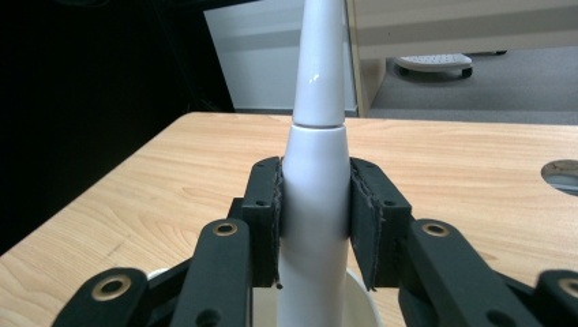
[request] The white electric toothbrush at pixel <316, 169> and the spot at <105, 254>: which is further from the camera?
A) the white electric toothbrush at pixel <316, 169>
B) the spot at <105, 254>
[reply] B
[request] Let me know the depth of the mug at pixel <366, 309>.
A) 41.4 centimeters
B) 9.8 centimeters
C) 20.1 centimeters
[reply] B
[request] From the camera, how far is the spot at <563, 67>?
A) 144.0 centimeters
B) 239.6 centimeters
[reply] A
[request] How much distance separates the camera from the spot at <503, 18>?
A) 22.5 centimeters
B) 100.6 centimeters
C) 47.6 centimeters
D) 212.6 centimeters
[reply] B
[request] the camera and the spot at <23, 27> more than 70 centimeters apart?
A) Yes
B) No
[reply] A
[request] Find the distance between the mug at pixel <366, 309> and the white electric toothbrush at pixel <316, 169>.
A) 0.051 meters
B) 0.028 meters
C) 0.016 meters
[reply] A
